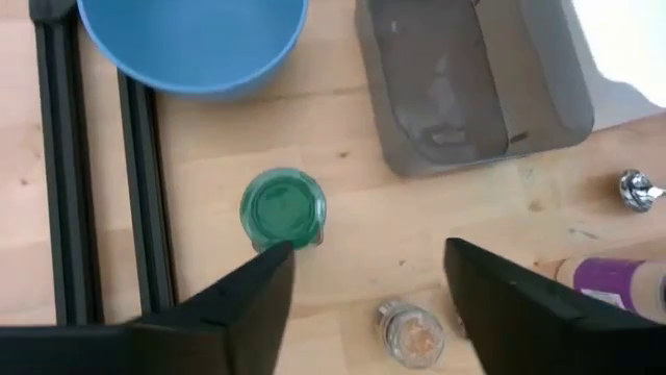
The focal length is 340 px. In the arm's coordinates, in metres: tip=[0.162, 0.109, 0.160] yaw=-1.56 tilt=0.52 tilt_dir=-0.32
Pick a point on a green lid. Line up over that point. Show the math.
Green lid: pixel (283, 203)
Where the gripper would land: (311, 244)
Gap right in the image: about -0.025 m
Gap up in the image: about 0.021 m
Image right, in the arm's axes = (cos(yaw), sin(yaw)) = (cos(-1.56), sin(-1.56)) = (0.011, -1.000)
Image up, in the arm's axes = (-sin(yaw), cos(yaw)) = (1.000, 0.011)
Move = gap right * image right + gap up * image up = -0.025 * (0.011, -1.000) + 0.021 * (1.000, 0.011) = (0.021, 0.025) m
Target = tip + move = (0.162, 0.109) + (0.021, 0.025) = (0.183, 0.134) m
Length of the move = sqrt(0.021^2 + 0.025^2) = 0.033 m
Lined up before moving (within 0.02 m)? 0.033 >= 0.02, so no
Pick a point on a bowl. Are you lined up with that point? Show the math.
Bowl: pixel (204, 48)
Where the gripper would land: (311, 244)
Gap right in the image: about -0.087 m
Gap up in the image: about 0.154 m
Image right, in the arm's axes = (cos(yaw), sin(yaw)) = (cos(-1.56), sin(-1.56)) = (0.011, -1.000)
Image up, in the arm's axes = (-sin(yaw), cos(yaw)) = (1.000, 0.011)
Move = gap right * image right + gap up * image up = -0.087 * (0.011, -1.000) + 0.154 * (1.000, 0.011) = (0.153, 0.089) m
Target = tip + move = (0.162, 0.109) + (0.153, 0.089) = (0.315, 0.198) m
Length of the move = sqrt(0.153^2 + 0.089^2) = 0.177 m
Lined up (within 0.02 m)? 0.177 >= 0.02, so no
